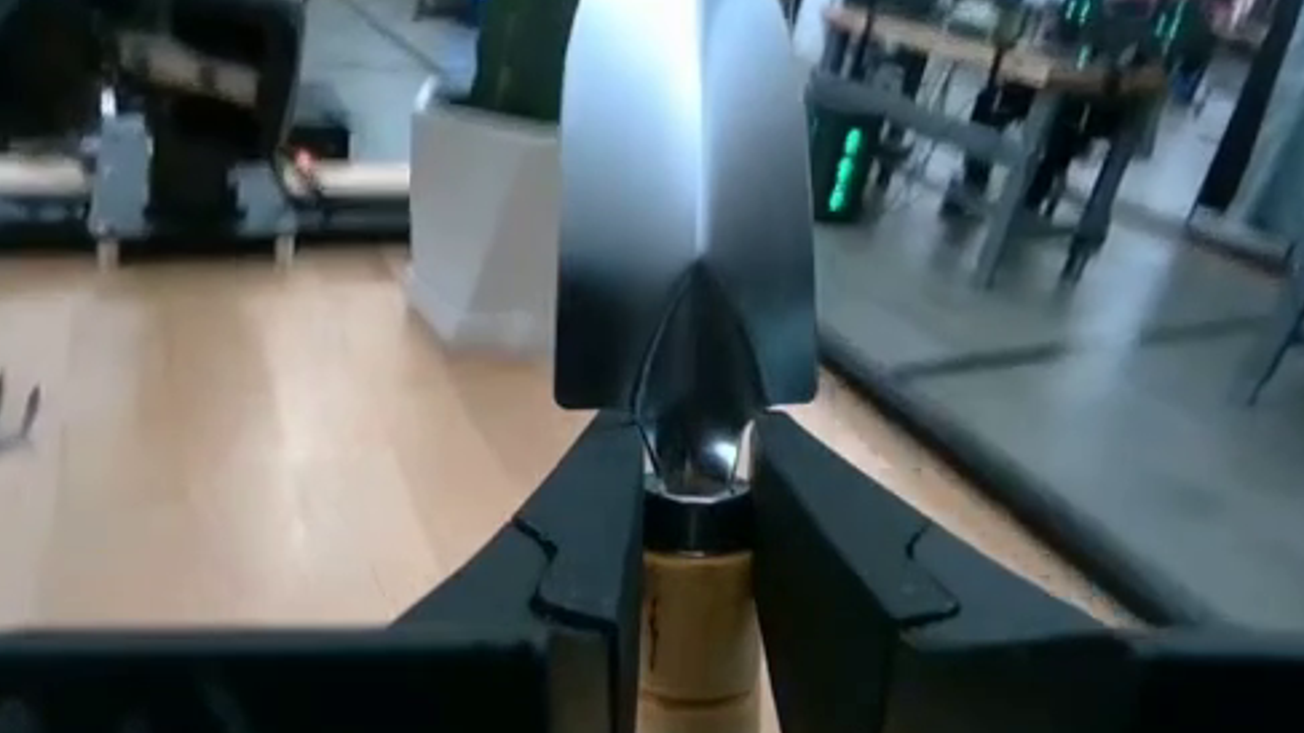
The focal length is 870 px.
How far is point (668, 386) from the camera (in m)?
0.102
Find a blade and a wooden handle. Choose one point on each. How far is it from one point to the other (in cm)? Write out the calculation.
Blade: at (684, 295), depth ≈ 10.4 cm
Wooden handle: at (702, 656), depth ≈ 9.5 cm
Difference across the image ≈ 4.0 cm
Depth difference = 10.4 − 9.5 = 0.9 cm
Distance = √(difference across the image² + depth difference²) = √(4.0² + 0.9²) = 4.1 cm
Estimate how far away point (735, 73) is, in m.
0.113
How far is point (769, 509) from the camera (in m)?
0.087
